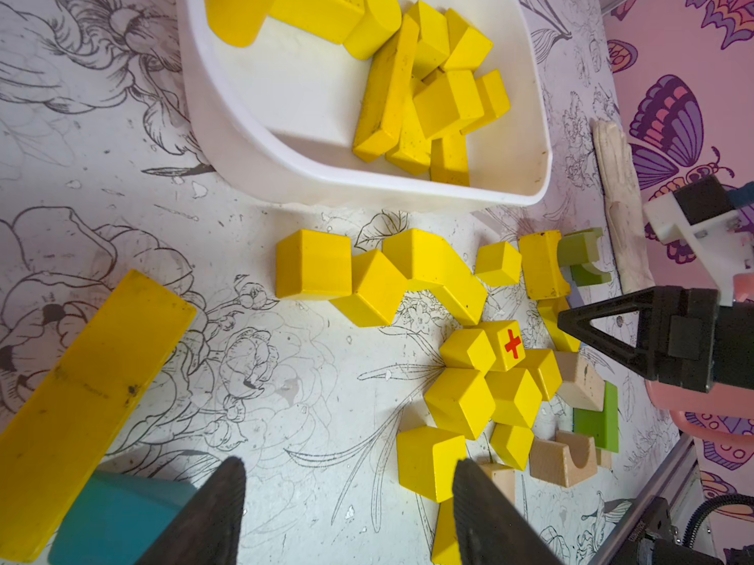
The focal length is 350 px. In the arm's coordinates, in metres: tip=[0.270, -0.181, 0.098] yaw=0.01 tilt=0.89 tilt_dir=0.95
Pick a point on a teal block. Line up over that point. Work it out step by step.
Teal block: at (116, 513)
Going straight down, the gripper lands at: (243, 428)
Error right in the picture ≈ -0.049 m
Error up in the picture ≈ -0.020 m
Picture right, in the arm's axes = (cos(yaw), sin(yaw)) = (cos(0.01), sin(0.01)) = (1.000, 0.010)
Picture up, in the arm's axes = (-sin(yaw), cos(yaw)) = (-0.010, 1.000)
Move = error right * picture right + error up * picture up = -0.049 * (1.000, 0.010) + (-0.020) * (-0.010, 1.000) = (-0.049, -0.020) m
Target = tip + move = (0.270, -0.181) + (-0.049, -0.020) = (0.221, -0.201) m
Length of the move = sqrt((-0.049)^2 + (-0.020)^2) = 0.053 m
Already lined up (within 0.02 m)? 0.053 >= 0.02, so no
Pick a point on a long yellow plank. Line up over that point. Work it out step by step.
Long yellow plank: at (62, 412)
Going straight down, the gripper lands at: (243, 428)
Error right in the picture ≈ -0.068 m
Error up in the picture ≈ 0.014 m
Picture right, in the arm's axes = (cos(yaw), sin(yaw)) = (cos(0.01), sin(0.01)) = (1.000, 0.010)
Picture up, in the arm's axes = (-sin(yaw), cos(yaw)) = (-0.010, 1.000)
Move = error right * picture right + error up * picture up = -0.068 * (1.000, 0.010) + 0.014 * (-0.010, 1.000) = (-0.068, 0.013) m
Target = tip + move = (0.270, -0.181) + (-0.068, 0.013) = (0.202, -0.168) m
Length of the move = sqrt((-0.068)^2 + 0.013^2) = 0.069 m
Already lined up (within 0.02 m)? 0.069 >= 0.02, so no
